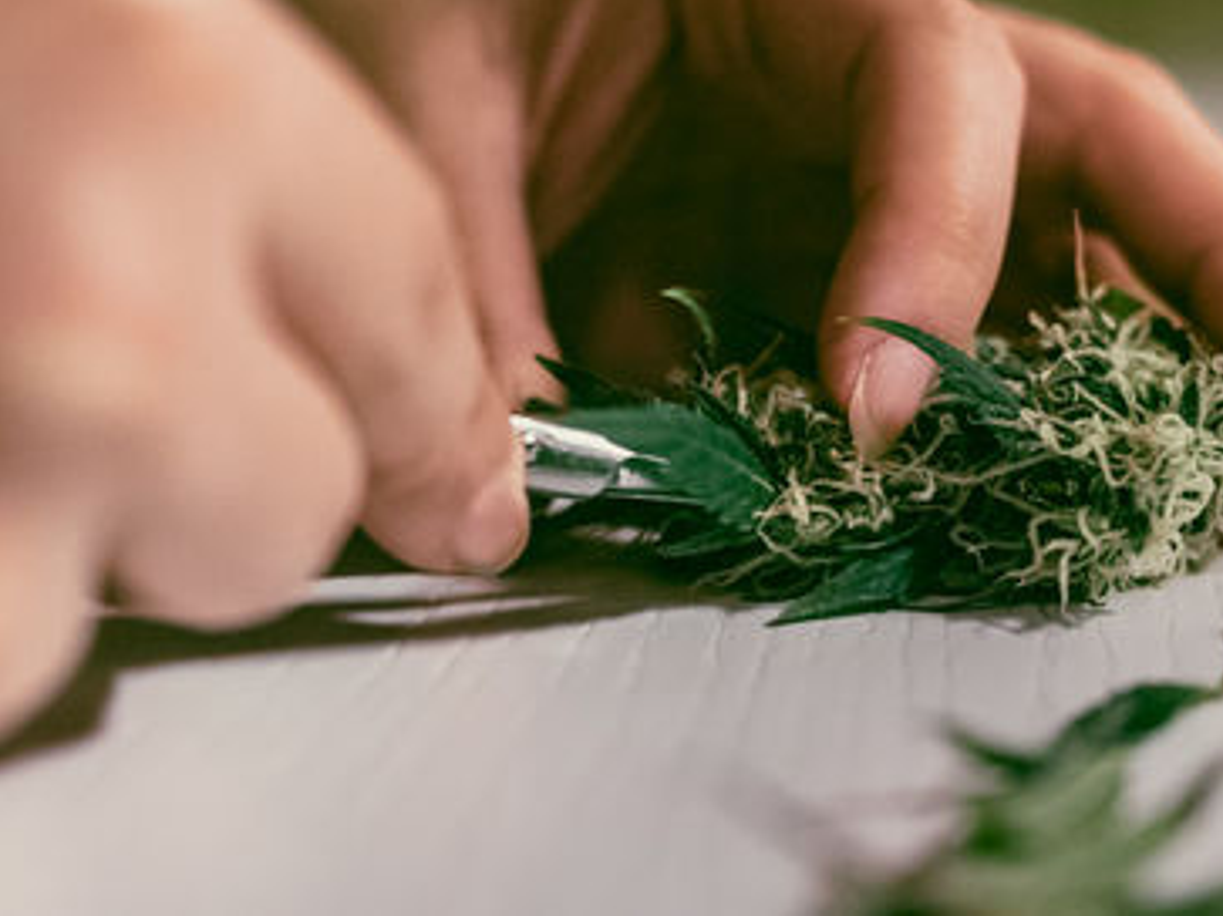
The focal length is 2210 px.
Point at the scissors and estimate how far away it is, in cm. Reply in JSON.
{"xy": [584, 469], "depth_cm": 21.3}
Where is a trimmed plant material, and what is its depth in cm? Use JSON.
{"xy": [968, 469], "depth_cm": 21.2}
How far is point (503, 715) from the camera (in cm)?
19.3
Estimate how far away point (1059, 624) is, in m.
0.21
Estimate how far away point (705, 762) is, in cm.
18.5
